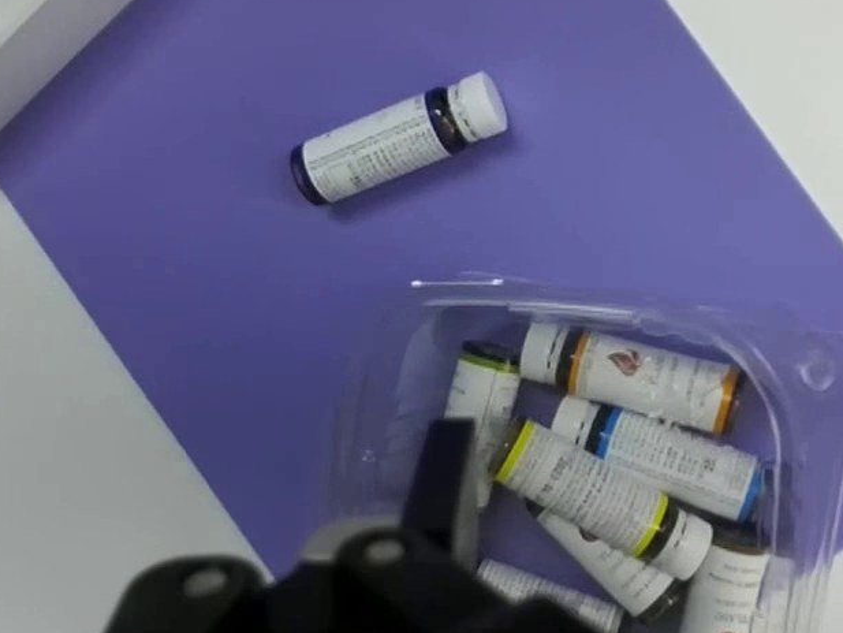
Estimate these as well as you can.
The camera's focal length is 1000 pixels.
[request] For a 0.049 m opening, is the lone bottle located at (375, 149) narrow enough? Answer in JSON.
[reply] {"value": true}
[request] Could you tell me how long the lone bottle located at (375, 149) is in the real world, in m? Roughly is fine. Answer in JSON.
[reply] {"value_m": 0.08}
